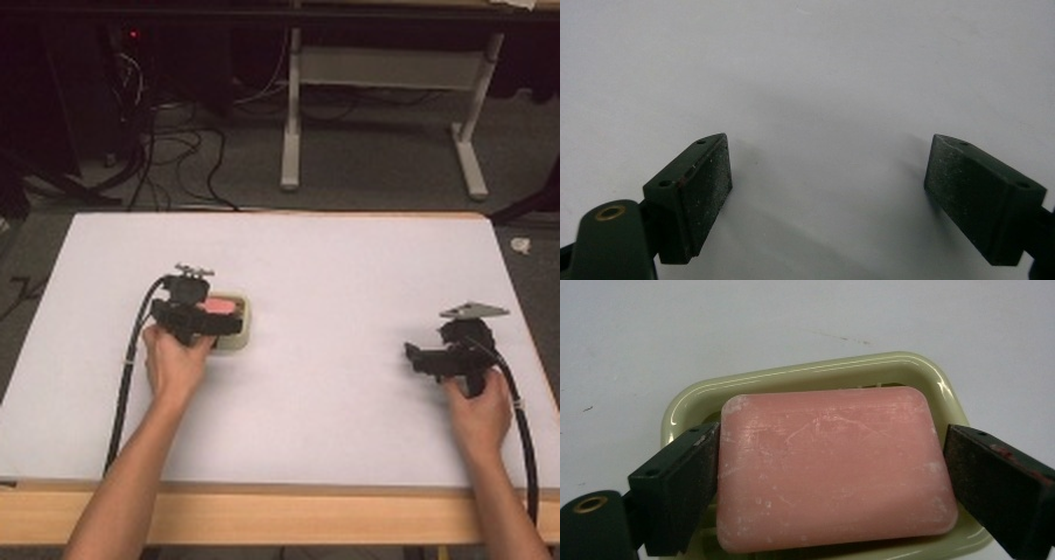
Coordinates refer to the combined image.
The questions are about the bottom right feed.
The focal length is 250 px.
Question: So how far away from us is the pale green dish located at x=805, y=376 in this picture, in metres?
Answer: 0.110 m, roughly.

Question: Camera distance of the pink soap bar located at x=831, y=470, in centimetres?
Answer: Roughly 8.0 cm.

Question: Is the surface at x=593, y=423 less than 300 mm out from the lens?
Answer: yes

